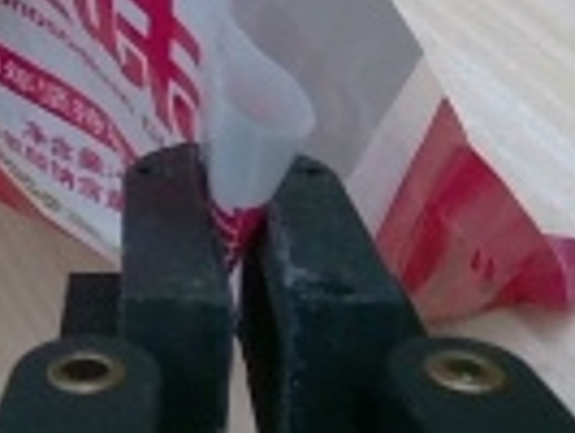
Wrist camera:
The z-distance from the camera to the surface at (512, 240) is 0.199 m.
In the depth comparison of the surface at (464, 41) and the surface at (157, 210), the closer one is the surface at (157, 210).
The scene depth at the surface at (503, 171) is 0.226 m.
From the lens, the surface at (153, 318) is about 0.077 m away.
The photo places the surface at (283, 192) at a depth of 0.096 m.
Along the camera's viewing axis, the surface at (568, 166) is 0.226 m out.
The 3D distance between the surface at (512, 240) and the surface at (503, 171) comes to 0.031 m.
